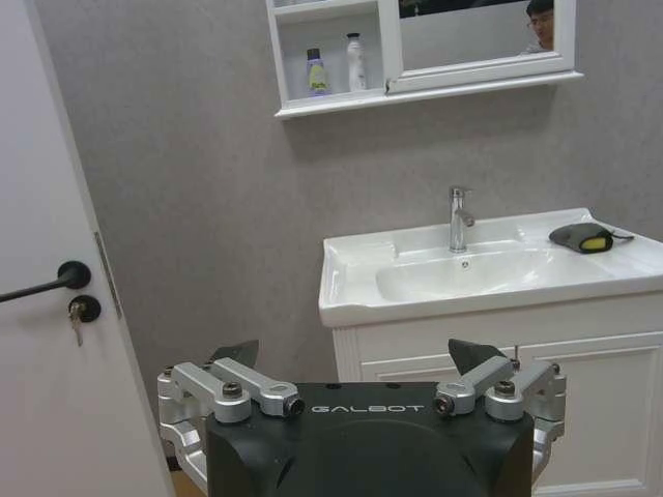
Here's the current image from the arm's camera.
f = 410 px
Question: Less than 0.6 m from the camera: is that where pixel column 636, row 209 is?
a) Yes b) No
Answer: b

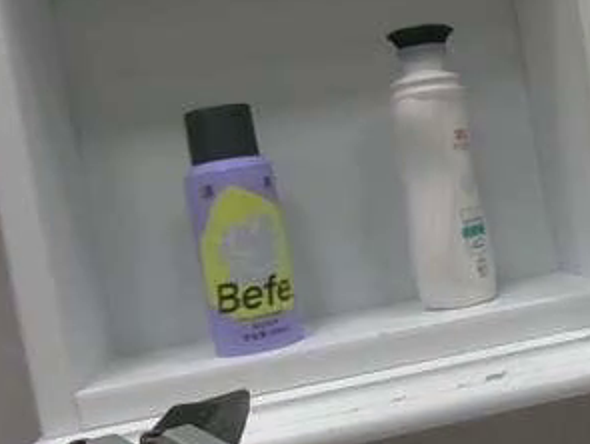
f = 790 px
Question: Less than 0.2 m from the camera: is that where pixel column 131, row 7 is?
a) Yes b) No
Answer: b

